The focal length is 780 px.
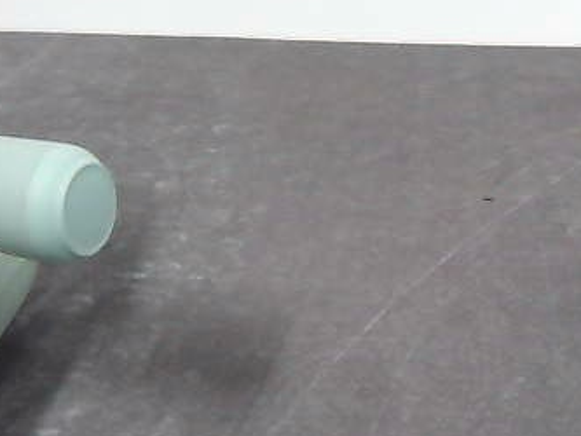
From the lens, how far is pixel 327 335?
341 mm

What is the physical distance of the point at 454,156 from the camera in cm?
50.0

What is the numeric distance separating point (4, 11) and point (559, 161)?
0.501m

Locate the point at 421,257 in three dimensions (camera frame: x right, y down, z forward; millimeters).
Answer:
(66, 20, 395)

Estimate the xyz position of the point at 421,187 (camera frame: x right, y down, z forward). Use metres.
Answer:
(0.077, -0.018, 0.462)

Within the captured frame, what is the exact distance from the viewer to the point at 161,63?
2.159ft

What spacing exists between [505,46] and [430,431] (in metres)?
0.481

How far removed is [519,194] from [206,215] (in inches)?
7.07

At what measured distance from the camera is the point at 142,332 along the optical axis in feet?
1.141

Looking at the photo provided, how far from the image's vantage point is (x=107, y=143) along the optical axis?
1.712 feet

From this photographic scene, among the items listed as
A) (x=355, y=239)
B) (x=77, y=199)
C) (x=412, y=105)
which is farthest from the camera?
(x=412, y=105)

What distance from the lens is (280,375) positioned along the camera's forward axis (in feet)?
1.044

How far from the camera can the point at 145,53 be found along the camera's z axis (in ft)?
2.233

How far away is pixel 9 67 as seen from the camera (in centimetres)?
65.1

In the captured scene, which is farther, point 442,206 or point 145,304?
point 442,206

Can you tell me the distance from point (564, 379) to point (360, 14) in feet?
1.492

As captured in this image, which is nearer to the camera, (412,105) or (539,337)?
(539,337)

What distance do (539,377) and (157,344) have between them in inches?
6.35

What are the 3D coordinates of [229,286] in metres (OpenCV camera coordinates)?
(-0.029, 0.033, 0.376)

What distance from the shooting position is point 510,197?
44.8 centimetres

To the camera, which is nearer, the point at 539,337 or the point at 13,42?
the point at 539,337

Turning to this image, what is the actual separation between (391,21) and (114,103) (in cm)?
25.2

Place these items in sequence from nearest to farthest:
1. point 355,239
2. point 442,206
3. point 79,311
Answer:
point 79,311 < point 355,239 < point 442,206
